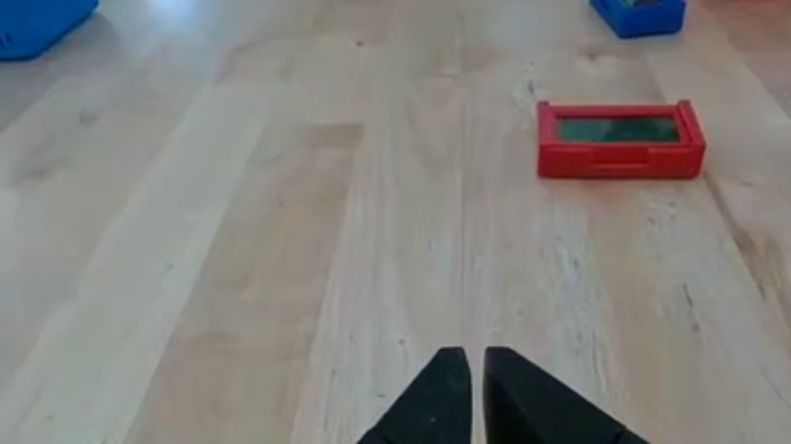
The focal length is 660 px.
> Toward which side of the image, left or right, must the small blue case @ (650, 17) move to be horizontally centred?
left
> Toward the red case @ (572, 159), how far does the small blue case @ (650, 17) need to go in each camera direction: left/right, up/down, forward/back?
left by 6.5 cm; down by 9.0 cm; back by 9.4 cm
